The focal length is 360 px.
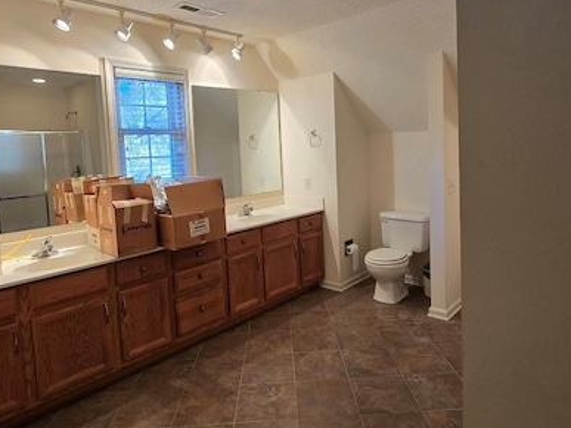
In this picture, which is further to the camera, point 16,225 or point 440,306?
point 440,306

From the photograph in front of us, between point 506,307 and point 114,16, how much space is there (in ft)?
10.1

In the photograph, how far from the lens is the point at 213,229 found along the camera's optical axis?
8.86 ft

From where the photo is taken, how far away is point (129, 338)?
245 cm

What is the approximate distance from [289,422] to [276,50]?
10.1ft

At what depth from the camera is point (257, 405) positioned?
7.25 feet

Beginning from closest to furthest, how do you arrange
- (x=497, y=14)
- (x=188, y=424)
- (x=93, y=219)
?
(x=497, y=14)
(x=188, y=424)
(x=93, y=219)

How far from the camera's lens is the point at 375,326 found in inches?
119

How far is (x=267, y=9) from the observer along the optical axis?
2550 millimetres

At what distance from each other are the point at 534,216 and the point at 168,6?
8.71ft

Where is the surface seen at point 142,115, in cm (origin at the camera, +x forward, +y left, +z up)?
(290, 117, 82)

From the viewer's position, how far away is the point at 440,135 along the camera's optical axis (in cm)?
284

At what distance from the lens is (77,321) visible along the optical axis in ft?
7.26

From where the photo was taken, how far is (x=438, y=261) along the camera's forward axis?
311cm

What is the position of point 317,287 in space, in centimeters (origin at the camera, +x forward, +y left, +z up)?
(385, -34, -72)

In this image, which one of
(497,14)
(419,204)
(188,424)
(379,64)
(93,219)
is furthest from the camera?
(419,204)

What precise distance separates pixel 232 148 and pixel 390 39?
1763mm

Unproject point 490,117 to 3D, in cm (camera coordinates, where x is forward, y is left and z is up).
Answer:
(73, -43, 21)

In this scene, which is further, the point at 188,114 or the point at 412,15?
the point at 188,114

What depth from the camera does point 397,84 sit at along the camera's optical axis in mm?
3134

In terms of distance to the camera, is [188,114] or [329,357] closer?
[329,357]

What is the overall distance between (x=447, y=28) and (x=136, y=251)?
8.87 feet

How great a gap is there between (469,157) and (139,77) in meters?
2.77
